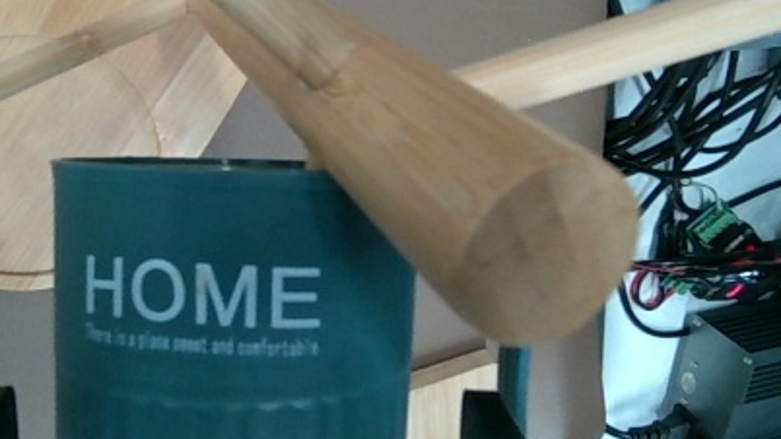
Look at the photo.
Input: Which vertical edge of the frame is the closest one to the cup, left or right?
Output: Left.
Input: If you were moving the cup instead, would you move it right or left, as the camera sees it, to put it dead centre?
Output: Right.
